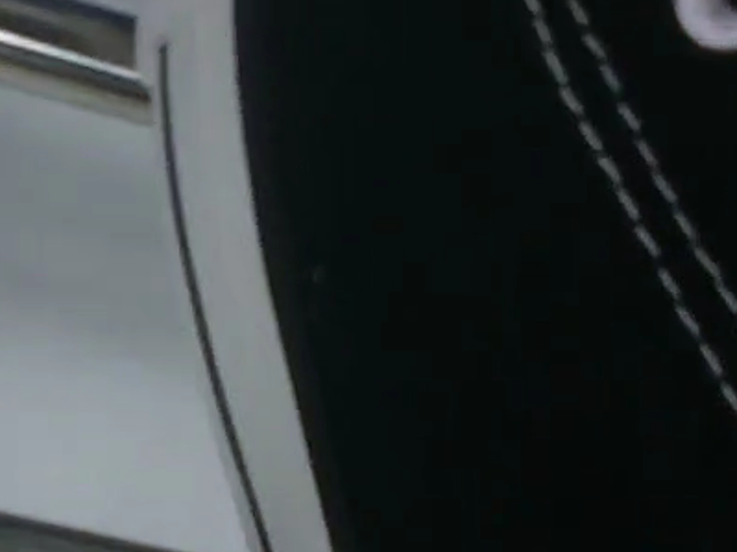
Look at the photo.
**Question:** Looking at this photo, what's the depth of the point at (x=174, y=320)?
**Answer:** The depth is 10.1 inches.

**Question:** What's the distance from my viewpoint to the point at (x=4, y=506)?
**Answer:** 9.2 inches or so.

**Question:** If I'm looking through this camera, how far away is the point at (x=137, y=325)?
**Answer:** Around 10.0 inches.

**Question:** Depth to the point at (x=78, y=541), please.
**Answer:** Around 6.2 inches.

